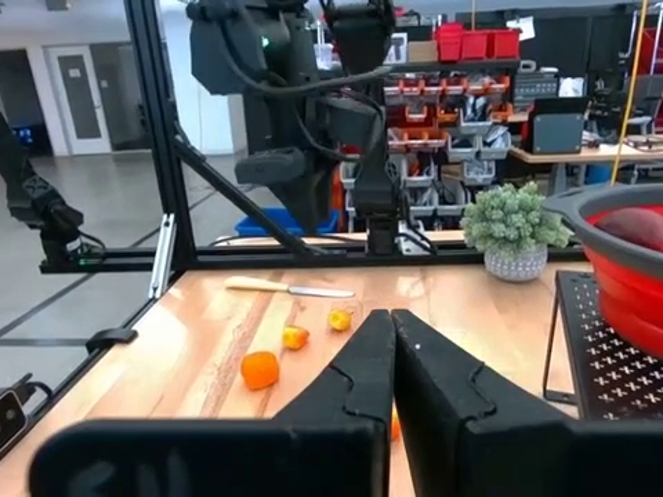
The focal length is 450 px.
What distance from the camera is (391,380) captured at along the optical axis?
0.232 ft

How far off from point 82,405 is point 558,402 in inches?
19.43

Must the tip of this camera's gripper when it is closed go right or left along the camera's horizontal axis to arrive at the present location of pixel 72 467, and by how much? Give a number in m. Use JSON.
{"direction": "left", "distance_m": 0.035}

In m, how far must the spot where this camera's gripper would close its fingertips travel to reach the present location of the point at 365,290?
0.592

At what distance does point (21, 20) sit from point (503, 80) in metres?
5.098

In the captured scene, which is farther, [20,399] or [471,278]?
[471,278]

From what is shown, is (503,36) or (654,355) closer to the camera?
(654,355)

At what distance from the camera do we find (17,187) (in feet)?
2.490

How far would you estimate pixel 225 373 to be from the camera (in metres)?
0.519

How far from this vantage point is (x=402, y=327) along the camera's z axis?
0.304ft

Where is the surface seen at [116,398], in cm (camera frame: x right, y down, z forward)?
(-23.2, 16.2, 48.6)

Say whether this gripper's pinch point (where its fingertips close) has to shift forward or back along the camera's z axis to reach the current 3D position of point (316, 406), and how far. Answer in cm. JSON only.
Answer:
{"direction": "back", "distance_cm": 4.8}

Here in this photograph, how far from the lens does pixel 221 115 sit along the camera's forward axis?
4774 millimetres

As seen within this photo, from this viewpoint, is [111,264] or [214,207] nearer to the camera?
[111,264]

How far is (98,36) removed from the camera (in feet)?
16.005

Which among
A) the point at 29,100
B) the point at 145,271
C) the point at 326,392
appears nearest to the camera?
the point at 326,392

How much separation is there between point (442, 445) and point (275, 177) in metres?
0.332

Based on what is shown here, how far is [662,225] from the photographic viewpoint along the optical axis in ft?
0.880

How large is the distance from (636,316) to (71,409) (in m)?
0.520

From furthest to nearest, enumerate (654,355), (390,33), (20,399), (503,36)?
(503,36), (390,33), (20,399), (654,355)

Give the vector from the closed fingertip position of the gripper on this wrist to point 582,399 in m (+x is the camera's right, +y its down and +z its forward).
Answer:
(0.128, 0.067, 0.137)

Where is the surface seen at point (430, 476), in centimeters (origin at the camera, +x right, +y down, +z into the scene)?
(1.6, 3.7, 7.2)

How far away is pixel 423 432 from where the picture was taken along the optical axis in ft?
0.247

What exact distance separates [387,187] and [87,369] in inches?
19.38

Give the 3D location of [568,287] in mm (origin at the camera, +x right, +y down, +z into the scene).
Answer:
(200, 33, 369)

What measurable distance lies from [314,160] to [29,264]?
366.2 cm

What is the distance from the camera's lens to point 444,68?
2.139 m
